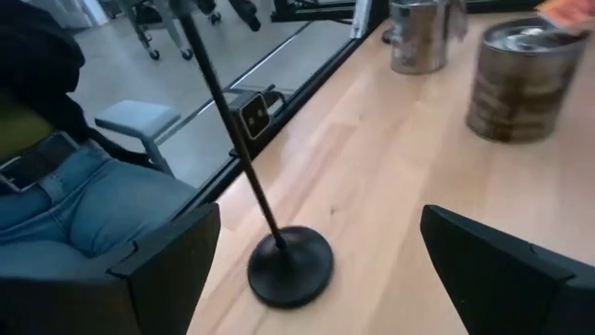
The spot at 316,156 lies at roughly 13.3 inches from the camera.
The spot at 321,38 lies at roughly 115.2 inches from the camera.
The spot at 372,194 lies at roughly 10.9 inches from the camera.
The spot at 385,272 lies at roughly 8.7 inches from the camera.
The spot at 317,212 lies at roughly 10.9 inches from the camera.
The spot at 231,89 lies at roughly 97.9 inches from the camera.
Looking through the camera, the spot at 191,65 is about 125.2 inches away.
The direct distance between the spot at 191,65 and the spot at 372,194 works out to 130.5 inches.
